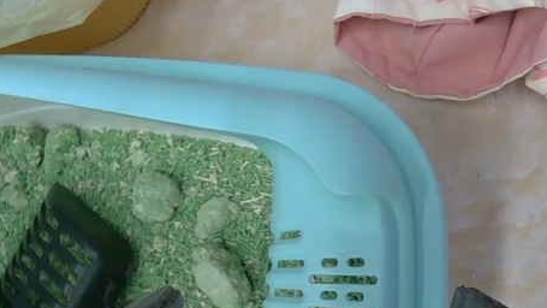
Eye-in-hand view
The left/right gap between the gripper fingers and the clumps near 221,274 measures 6.5 centimeters left.
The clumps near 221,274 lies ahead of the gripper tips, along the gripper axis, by 10.5 centimeters.
